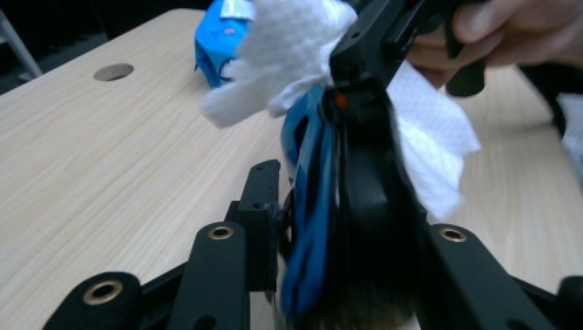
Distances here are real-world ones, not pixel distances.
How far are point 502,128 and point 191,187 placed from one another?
30.7 centimetres

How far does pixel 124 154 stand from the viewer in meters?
0.277

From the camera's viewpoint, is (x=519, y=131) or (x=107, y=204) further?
(x=519, y=131)

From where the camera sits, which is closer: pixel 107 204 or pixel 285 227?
pixel 285 227

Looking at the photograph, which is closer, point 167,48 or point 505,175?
point 505,175

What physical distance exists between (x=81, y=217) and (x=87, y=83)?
0.229 metres

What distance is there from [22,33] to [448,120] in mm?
2631

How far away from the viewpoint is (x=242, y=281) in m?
0.055

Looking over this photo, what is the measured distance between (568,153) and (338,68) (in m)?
0.309

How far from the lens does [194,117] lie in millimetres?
317

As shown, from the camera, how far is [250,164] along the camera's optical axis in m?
0.266

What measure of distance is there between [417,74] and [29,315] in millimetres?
252

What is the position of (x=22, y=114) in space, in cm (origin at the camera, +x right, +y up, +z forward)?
(-29.5, 5.5, 32.6)

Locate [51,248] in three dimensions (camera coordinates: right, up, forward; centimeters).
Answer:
(-16.8, -5.9, 20.8)

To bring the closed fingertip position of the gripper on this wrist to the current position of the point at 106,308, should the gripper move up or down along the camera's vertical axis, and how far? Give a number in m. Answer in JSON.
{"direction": "down", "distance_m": 0.018}

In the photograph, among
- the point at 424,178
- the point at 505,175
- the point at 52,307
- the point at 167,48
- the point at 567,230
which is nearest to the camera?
the point at 424,178

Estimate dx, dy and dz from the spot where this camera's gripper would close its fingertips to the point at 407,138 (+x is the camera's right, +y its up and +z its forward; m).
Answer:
(0.037, 0.017, 0.008)

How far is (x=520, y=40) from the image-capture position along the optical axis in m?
0.174

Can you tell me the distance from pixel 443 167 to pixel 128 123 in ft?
0.996

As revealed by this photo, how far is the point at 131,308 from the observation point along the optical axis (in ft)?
0.175

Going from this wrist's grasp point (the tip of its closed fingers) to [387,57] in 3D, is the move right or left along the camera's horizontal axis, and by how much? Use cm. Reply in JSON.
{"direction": "right", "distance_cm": 2.2}

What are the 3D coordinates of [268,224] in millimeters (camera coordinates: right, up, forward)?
(-5, -15, 75)

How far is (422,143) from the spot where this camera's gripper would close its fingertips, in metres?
0.048

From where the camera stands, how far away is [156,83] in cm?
37.0

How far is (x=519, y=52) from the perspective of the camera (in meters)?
0.179

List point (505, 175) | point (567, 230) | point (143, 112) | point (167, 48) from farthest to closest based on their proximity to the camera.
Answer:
point (167, 48), point (143, 112), point (505, 175), point (567, 230)

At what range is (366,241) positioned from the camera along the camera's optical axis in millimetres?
65
